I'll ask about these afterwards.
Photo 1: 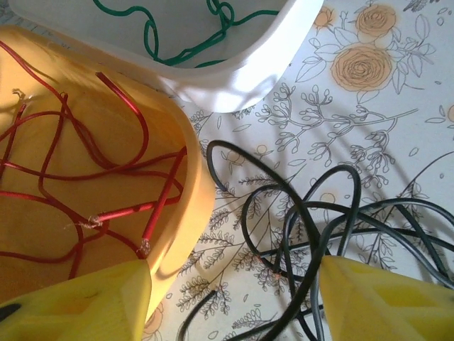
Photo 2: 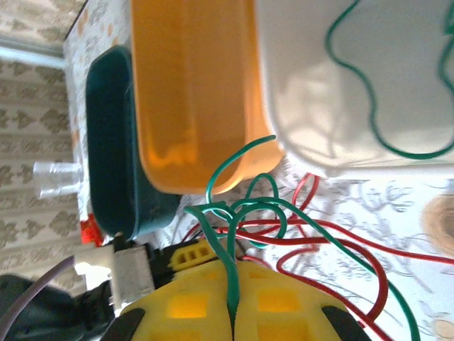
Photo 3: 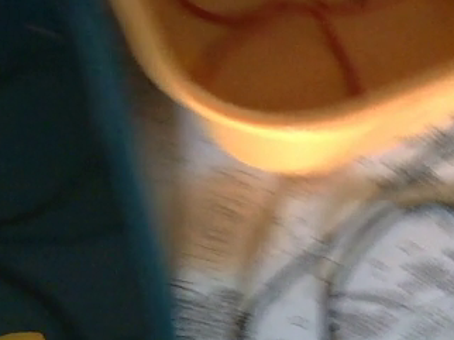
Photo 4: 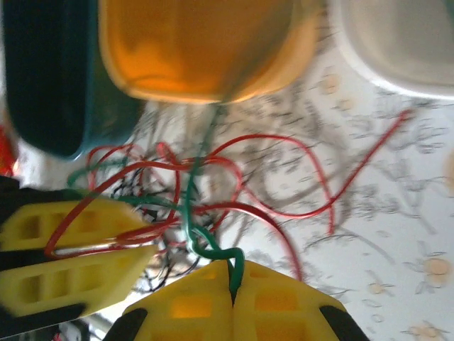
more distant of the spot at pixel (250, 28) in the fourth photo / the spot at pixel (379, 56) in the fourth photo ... The spot at pixel (250, 28) in the fourth photo.
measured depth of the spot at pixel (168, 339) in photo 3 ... 132 mm.
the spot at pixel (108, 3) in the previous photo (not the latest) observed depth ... 170 mm.
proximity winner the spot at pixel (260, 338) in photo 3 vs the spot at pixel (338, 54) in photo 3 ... The spot at pixel (260, 338) in photo 3.
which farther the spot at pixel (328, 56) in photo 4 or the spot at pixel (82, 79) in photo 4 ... The spot at pixel (82, 79) in photo 4.
